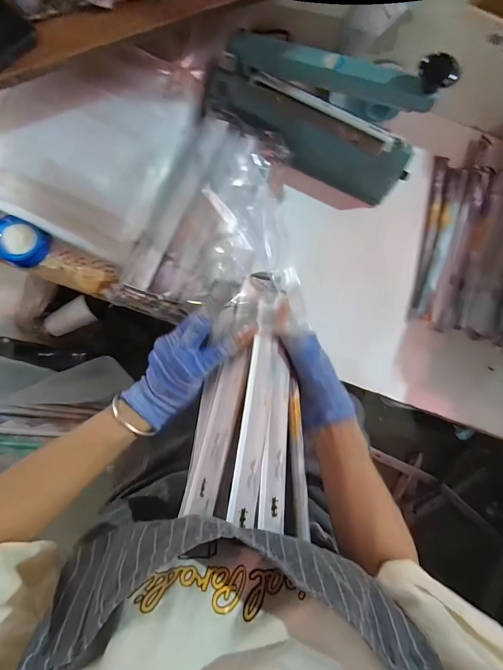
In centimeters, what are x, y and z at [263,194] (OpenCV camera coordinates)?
(1.7, -20.8, 49.2)

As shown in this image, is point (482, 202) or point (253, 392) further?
point (482, 202)

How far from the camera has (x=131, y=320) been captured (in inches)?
26.49

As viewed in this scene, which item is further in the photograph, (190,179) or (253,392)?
(190,179)

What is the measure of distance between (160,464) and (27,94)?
53.2cm

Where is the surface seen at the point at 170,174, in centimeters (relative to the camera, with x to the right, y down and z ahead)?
(-10.9, -21.5, 44.7)

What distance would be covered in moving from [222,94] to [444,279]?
43.5 cm

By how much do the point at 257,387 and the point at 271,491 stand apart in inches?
3.73

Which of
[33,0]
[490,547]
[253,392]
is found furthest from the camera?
[490,547]

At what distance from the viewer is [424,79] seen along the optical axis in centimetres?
38.4

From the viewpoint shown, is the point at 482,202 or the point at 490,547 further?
the point at 490,547

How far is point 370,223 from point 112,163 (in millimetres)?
387

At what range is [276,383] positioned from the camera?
1.052 ft

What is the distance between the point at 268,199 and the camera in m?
0.50

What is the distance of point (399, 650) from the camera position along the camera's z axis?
0.18 meters

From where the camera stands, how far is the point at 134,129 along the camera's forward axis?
0.44 m

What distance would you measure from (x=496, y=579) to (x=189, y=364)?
1192 mm

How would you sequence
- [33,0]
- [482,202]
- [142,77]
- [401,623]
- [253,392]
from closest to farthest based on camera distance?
1. [401,623]
2. [253,392]
3. [33,0]
4. [142,77]
5. [482,202]

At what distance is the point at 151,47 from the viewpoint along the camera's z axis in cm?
45.2

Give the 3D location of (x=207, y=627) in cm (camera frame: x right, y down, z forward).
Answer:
(-2.4, 16.2, 18.4)

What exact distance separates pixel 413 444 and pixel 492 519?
1.162ft

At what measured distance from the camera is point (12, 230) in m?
0.46

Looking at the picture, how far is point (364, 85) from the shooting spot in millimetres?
421
